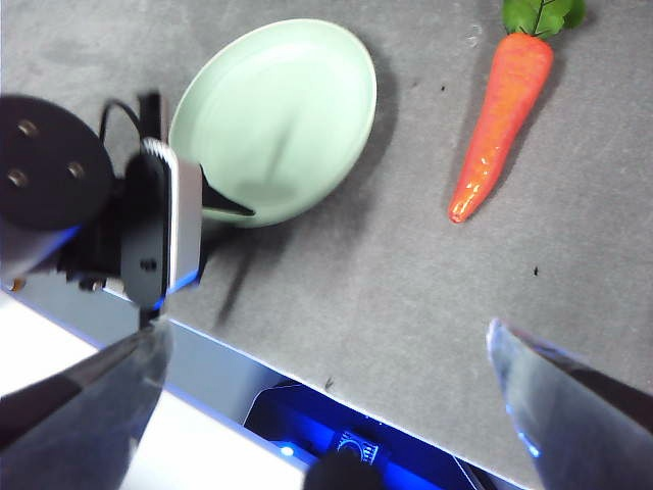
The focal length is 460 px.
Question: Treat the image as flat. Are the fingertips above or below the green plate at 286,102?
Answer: below

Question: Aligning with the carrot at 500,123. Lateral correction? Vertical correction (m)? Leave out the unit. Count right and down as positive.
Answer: (0.11, -0.03)

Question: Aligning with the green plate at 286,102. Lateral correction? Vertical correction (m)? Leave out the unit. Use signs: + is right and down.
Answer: (-0.04, -0.04)

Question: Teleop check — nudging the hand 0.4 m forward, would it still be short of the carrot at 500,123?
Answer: no

